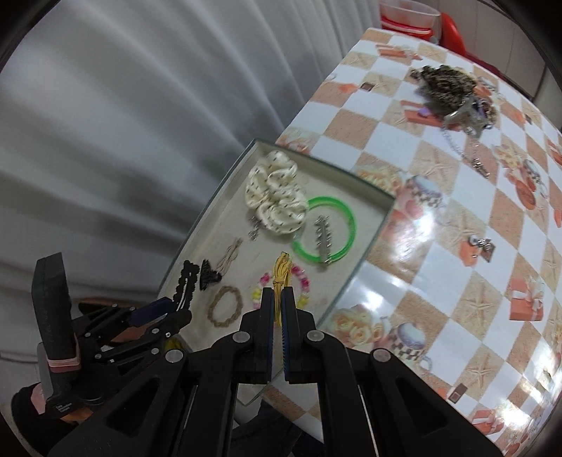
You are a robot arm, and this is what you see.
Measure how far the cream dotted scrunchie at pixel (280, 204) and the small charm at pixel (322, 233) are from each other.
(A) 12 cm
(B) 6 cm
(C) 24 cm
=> B
